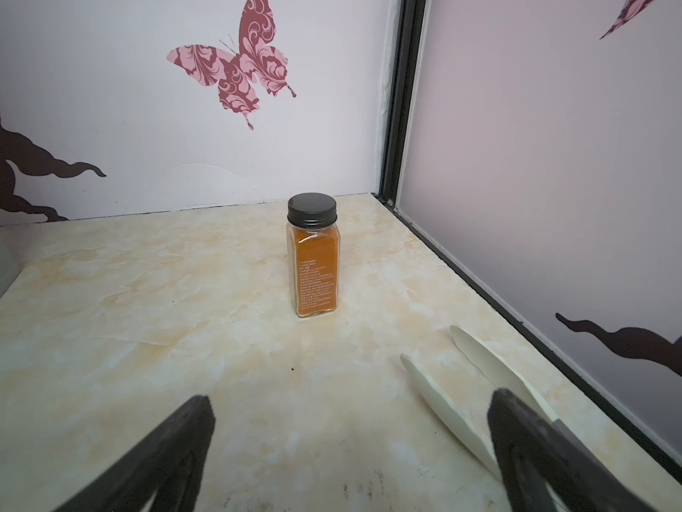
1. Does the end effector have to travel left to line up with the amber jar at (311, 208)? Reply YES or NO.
YES
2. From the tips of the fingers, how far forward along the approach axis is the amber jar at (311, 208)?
0.165 meters
